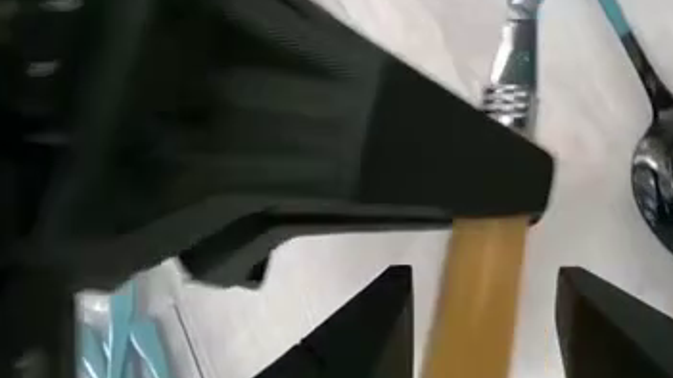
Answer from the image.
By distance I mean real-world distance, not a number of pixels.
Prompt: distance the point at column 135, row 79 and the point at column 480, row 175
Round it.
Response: ~2 in

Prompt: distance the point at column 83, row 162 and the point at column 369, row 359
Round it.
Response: ~2 in

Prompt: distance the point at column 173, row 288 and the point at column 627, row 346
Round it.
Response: ~12 in

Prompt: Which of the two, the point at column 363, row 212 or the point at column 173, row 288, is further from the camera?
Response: the point at column 173, row 288

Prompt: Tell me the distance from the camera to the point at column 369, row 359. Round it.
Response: ~3 in

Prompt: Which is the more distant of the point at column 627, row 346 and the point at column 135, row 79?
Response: the point at column 135, row 79

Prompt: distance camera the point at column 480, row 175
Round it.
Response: ~4 in

